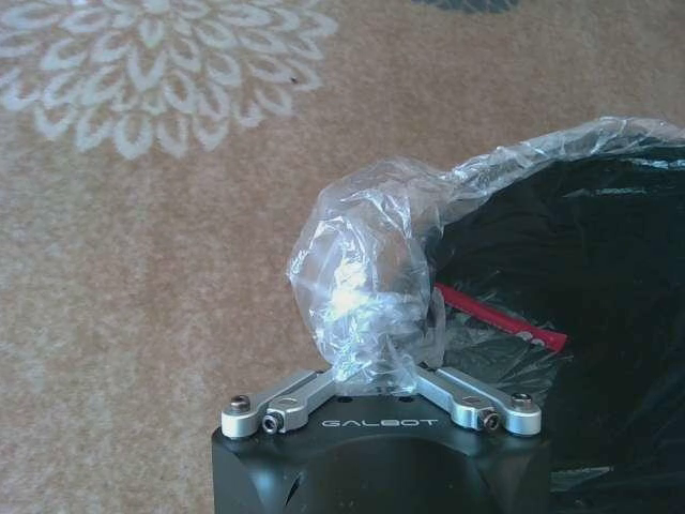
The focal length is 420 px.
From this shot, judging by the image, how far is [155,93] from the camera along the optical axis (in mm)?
490

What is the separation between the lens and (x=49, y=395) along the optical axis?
1.236ft

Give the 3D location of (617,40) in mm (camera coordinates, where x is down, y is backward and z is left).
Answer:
(-352, -660, -432)

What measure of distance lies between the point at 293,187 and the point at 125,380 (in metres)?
0.262

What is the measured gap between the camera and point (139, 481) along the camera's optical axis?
1.210 ft

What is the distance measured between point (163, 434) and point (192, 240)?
0.190m

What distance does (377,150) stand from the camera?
20.46 inches

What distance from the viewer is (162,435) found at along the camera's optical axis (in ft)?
1.256

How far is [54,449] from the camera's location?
0.365 metres

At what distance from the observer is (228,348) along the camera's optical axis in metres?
0.417

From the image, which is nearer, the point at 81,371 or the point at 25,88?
the point at 81,371

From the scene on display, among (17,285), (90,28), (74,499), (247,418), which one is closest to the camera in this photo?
(247,418)

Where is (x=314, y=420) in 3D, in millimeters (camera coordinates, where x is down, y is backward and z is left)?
(54, -144, 10)

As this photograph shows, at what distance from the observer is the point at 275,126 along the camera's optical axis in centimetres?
50.4

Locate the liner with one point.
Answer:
(365, 268)

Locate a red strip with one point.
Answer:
[500, 317]

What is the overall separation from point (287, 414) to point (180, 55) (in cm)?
51.6

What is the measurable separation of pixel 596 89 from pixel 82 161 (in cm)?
69.2

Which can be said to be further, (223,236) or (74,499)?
(223,236)
